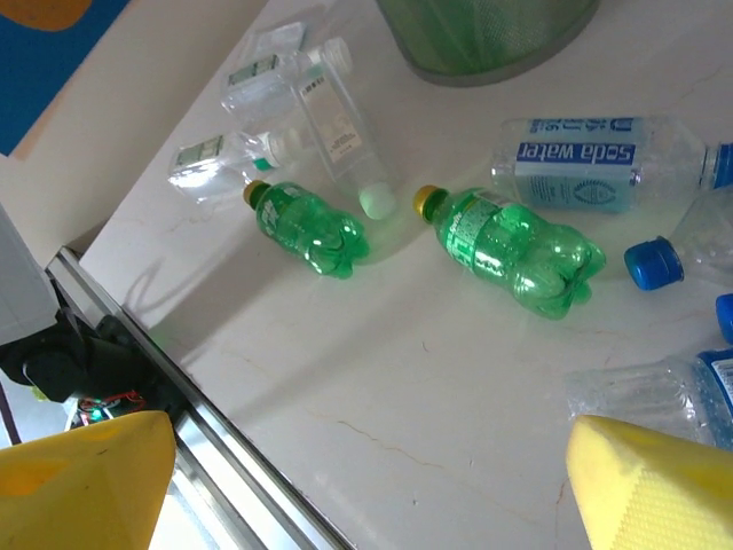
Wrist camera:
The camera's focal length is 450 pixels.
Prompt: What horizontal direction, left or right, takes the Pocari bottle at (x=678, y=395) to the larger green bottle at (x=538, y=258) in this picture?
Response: left

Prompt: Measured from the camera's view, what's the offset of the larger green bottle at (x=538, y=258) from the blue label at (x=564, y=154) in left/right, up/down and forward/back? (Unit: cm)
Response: 2.6 to the left / 7.4 down / 2.1 back

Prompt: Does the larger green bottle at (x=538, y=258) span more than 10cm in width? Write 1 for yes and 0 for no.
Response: 0

